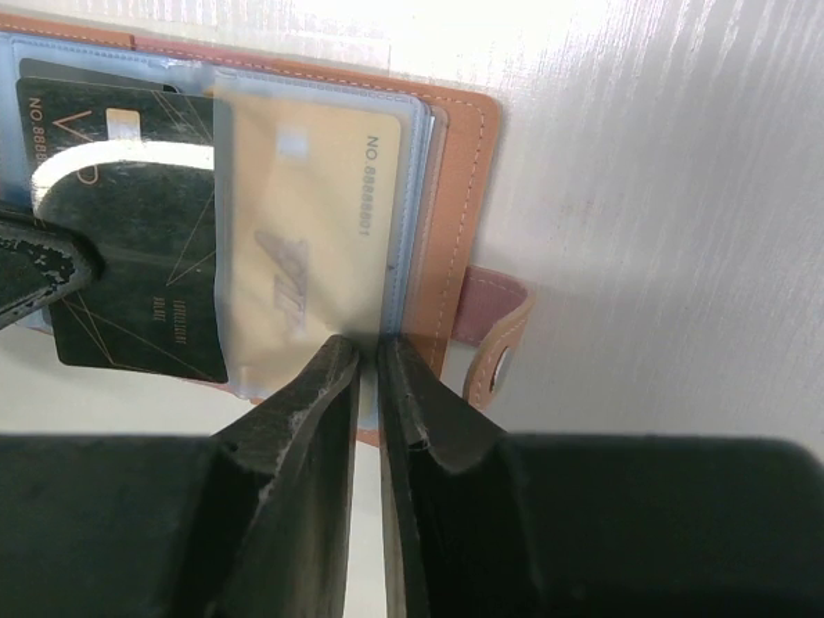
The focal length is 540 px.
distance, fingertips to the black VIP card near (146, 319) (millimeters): 68
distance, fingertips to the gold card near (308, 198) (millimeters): 45
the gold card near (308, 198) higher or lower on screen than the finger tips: higher
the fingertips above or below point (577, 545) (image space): above
